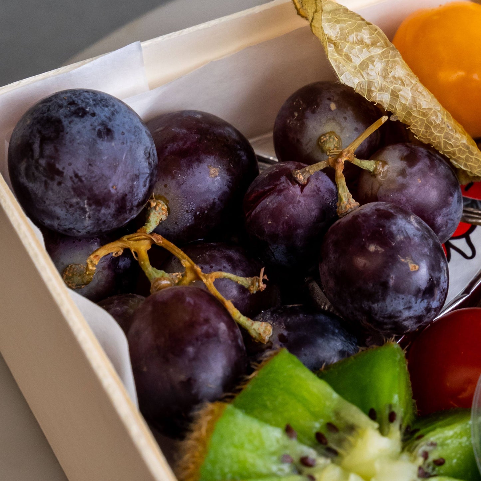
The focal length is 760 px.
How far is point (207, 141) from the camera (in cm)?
15.2
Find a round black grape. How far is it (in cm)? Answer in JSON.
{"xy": [183, 355], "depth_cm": 11.9}
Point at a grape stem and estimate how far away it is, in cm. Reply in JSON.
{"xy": [171, 280], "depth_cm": 13.6}
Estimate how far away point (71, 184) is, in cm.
13.1
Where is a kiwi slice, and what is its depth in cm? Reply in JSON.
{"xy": [375, 385], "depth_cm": 12.4}
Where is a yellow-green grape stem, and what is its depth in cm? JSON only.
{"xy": [343, 192], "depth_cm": 14.2}
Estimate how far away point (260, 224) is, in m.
0.144
